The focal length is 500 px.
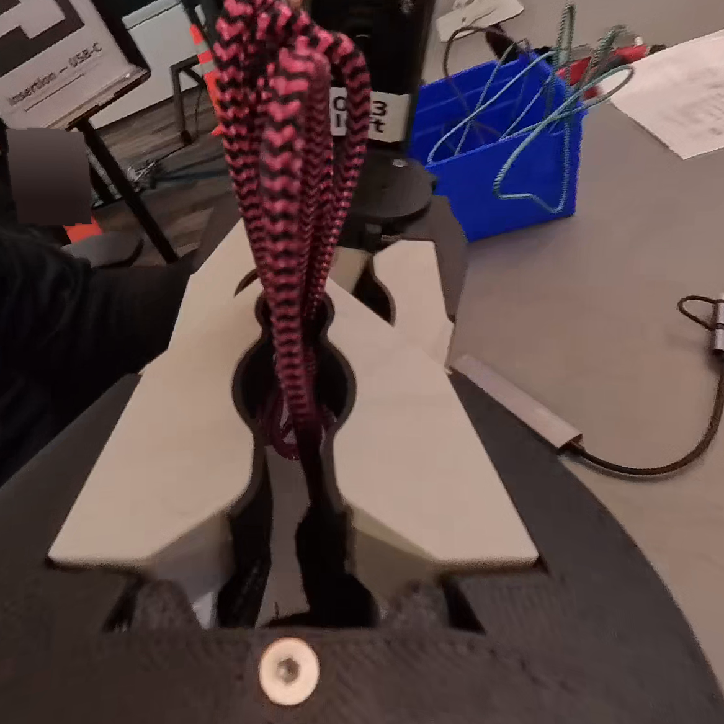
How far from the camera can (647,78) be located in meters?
0.63

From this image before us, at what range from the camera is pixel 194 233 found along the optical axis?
2.48 m

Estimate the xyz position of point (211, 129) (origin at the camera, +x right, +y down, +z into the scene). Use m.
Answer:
(-1.231, -1.877, 3.731)

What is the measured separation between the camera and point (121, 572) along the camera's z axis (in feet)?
0.20

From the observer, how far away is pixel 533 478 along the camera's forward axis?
0.263 feet

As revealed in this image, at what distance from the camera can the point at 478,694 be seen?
5.2cm

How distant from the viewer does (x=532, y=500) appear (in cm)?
7.7

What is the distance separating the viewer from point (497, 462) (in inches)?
3.22

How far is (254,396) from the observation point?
10.4 centimetres

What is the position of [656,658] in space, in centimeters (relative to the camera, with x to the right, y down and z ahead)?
(3.1, 3.2, 6.2)

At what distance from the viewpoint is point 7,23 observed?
0.57 m

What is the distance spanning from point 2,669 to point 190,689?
0.02 meters

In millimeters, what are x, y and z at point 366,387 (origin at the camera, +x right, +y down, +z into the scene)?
(0, 4, 93)
